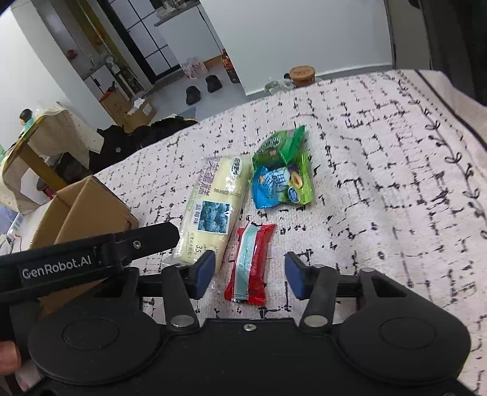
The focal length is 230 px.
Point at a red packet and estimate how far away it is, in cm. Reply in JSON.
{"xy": [246, 285], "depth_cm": 16.9}
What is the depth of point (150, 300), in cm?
20.7
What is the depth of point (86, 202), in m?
0.213
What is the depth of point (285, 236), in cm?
18.9
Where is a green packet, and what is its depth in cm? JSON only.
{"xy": [279, 149], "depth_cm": 19.9}
